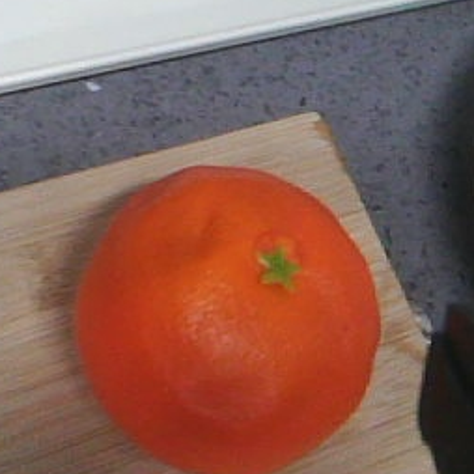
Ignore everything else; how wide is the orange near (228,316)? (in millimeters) 67 millimeters
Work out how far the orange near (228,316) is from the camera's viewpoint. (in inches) 7.4 inches
